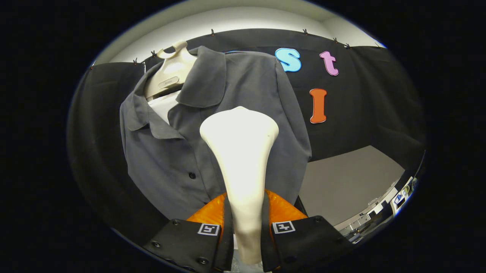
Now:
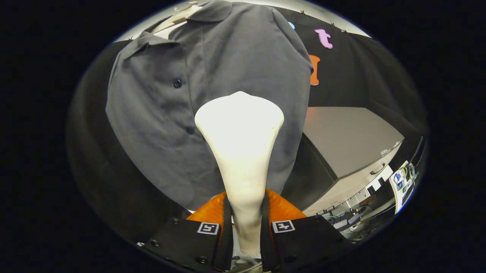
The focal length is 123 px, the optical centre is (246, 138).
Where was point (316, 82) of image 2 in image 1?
[323, 119]
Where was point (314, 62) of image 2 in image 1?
[321, 97]
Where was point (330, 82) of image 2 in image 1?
[336, 116]
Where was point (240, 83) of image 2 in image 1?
hidden
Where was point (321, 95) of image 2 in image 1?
[329, 130]
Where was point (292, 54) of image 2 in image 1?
[294, 145]
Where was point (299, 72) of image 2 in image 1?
[299, 163]
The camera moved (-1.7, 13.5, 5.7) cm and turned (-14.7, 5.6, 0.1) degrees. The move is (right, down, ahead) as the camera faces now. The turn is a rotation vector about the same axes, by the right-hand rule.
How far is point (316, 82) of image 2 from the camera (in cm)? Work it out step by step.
Match in image 1: (323, 119)
Lens distortion: too large to triangulate
Depth by eye ≈ 86.0 cm
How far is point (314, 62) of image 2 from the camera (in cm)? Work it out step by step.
Match in image 1: (321, 97)
Lens distortion: too large to triangulate
Depth by eye ≈ 73.0 cm
